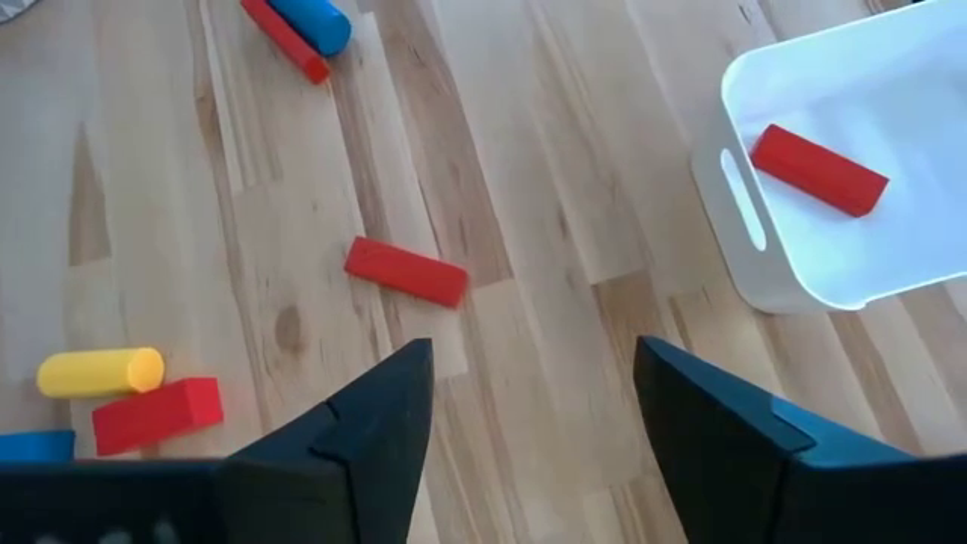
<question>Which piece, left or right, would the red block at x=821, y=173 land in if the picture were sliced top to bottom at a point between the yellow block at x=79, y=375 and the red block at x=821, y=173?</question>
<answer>right</answer>
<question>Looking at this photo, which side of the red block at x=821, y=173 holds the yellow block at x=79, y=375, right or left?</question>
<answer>left</answer>
